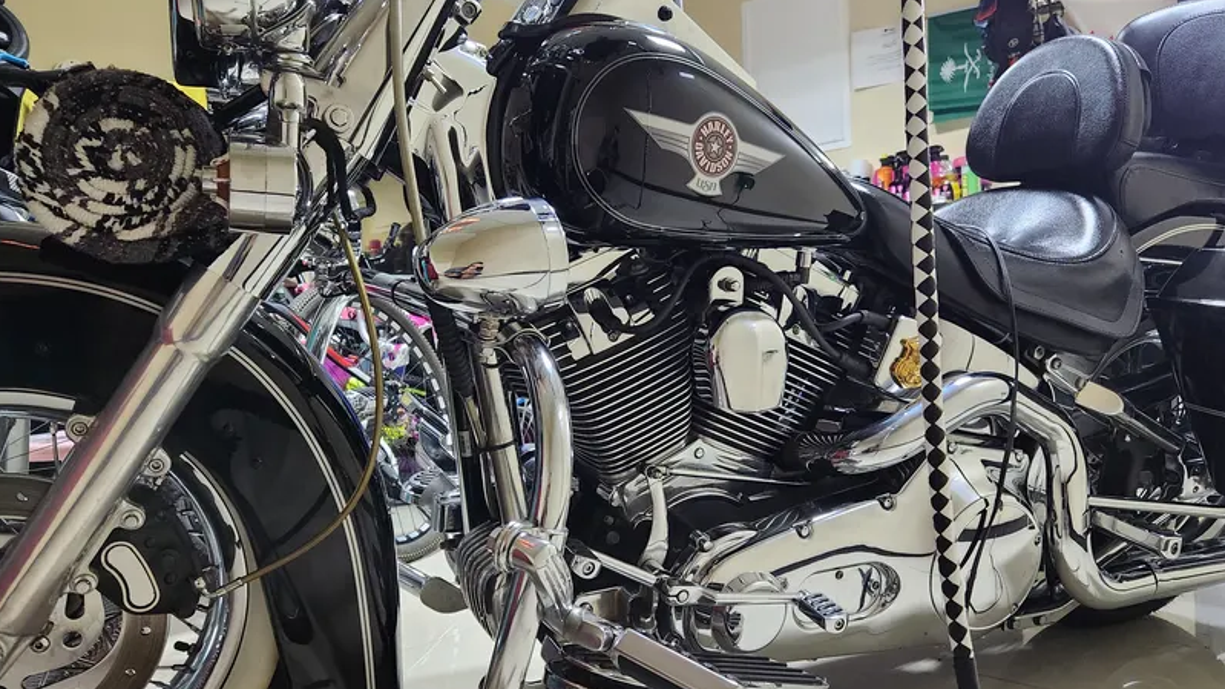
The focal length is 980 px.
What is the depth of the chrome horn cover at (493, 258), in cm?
93.5
